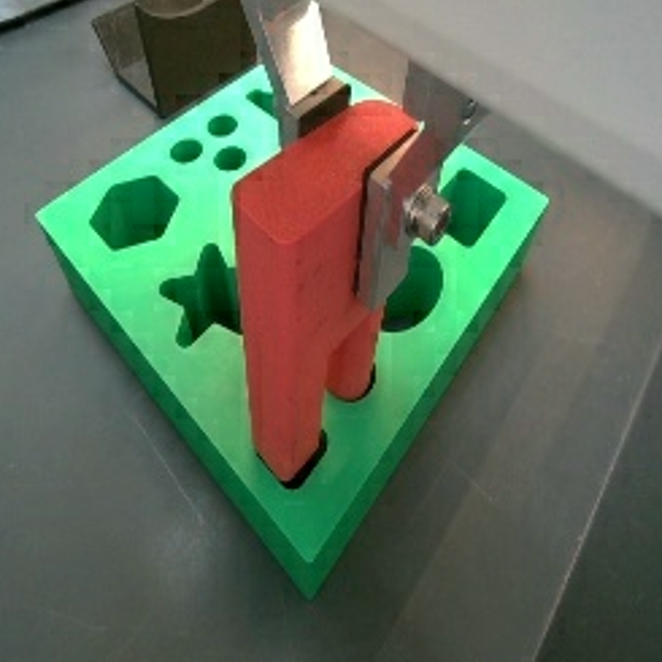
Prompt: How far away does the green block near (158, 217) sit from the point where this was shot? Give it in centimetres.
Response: 28.8 centimetres

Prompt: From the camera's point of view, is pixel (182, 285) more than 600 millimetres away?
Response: Nope

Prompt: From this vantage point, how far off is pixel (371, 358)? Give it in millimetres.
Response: 188 millimetres

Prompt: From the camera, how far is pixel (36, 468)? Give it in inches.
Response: 8.9 inches

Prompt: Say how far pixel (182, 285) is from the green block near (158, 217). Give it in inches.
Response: 3.0 inches

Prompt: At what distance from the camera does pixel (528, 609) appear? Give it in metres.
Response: 0.205 metres

